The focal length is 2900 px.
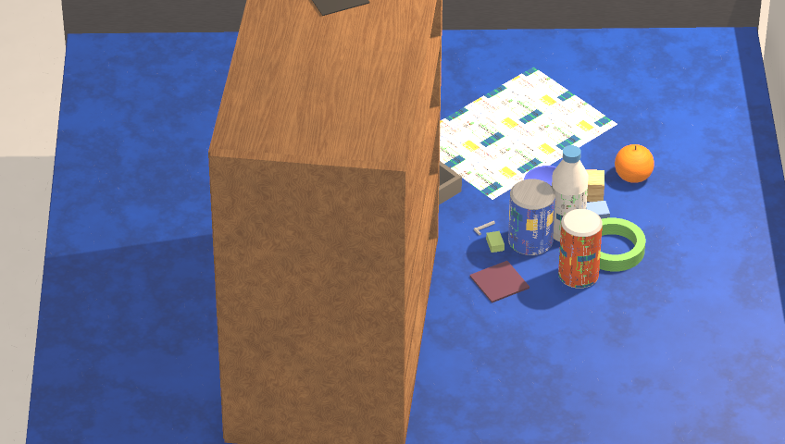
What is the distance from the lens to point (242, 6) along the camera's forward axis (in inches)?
205.99

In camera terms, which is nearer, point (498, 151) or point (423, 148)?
point (423, 148)

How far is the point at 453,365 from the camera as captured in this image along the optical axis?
459.2cm

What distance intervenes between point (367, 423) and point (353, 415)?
0.99 inches

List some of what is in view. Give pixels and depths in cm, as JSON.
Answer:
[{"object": "tile", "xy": [499, 281], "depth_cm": 473.0}, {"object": "bottle", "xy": [568, 186], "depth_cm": 472.2}]

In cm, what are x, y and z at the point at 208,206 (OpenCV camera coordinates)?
(-30.8, -2.6, 486.9)

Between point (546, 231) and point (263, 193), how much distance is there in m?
0.78

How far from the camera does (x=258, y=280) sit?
13.866 feet

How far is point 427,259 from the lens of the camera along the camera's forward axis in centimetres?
475.1

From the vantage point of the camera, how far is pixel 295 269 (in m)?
4.20

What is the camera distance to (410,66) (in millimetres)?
4224

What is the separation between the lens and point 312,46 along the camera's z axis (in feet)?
13.97

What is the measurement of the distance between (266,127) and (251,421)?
1.760ft

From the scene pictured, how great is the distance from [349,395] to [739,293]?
0.73 m

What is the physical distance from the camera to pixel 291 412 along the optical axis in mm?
4404

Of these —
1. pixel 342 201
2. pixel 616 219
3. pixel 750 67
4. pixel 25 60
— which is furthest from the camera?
pixel 25 60

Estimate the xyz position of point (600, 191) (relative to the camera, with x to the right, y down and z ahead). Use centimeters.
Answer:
(34.8, -5.2, 486.3)

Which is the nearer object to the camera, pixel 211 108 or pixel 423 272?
pixel 423 272
